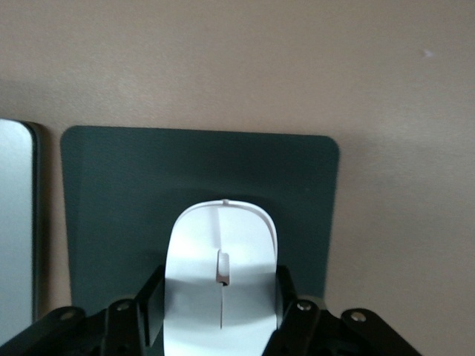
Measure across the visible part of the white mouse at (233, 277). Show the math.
Physical size ≈ 5.6 cm
Endpoints: (165, 277), (274, 278)
Size in the image = √((274 − 165)² + (278 − 277)²) = 109 px
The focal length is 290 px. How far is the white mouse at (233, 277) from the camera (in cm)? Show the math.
Distance = focal length × physical size ÷ size in the image = 290 × 5.6 ÷ 109 = 14.9 cm
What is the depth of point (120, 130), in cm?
16.4
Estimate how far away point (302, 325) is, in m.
0.10
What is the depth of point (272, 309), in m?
0.15
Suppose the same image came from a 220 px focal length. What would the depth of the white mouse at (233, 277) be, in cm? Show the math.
Distance = focal length × physical size ÷ size in the image = 220 × 5.6 ÷ 109 = 11.3 cm
